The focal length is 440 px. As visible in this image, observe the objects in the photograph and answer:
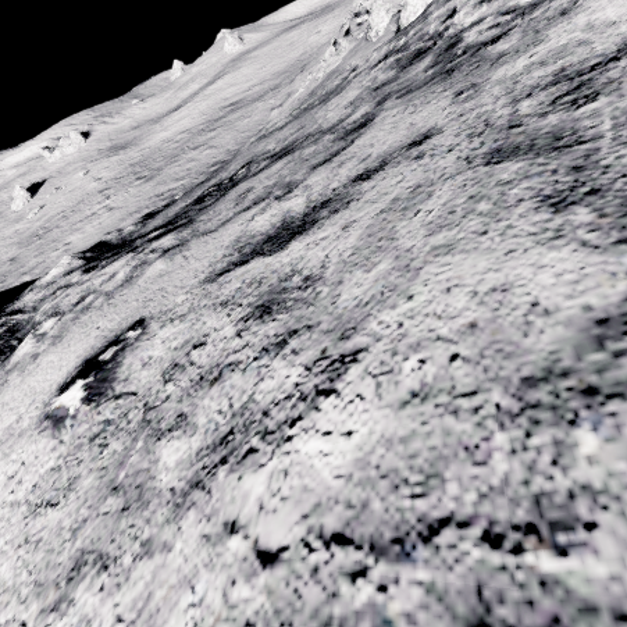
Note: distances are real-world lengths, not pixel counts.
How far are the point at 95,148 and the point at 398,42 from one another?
69.2 metres

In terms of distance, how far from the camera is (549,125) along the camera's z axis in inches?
86.1

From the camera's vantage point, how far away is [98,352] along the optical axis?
10.9 ft

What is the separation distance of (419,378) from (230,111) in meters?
49.6

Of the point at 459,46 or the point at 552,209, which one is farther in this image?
the point at 459,46

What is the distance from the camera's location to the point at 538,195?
1.78 metres

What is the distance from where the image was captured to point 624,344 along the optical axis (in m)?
1.15

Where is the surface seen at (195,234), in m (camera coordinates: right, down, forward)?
(-1.23, -0.84, 4.59)

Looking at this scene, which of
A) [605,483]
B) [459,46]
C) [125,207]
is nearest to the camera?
[605,483]

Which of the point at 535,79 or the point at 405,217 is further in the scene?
the point at 535,79

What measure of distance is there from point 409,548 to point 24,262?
4891 centimetres

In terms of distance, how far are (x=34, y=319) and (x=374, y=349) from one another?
5.47 meters

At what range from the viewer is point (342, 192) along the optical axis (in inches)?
122

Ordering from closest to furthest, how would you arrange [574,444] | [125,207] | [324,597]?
[574,444] → [324,597] → [125,207]

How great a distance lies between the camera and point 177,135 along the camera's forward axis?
158 feet

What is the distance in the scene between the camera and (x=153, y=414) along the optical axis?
2404 millimetres

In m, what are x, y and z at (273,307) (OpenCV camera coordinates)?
(-0.22, -0.04, 2.40)

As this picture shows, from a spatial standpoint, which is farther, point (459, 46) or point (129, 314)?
point (459, 46)

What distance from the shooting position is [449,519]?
1160 mm

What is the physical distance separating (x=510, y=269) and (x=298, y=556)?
1.16m

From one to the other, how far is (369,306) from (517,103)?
5.66ft

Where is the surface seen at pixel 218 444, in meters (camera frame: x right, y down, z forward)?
(-0.40, 0.54, 1.91)

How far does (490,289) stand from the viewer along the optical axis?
155cm
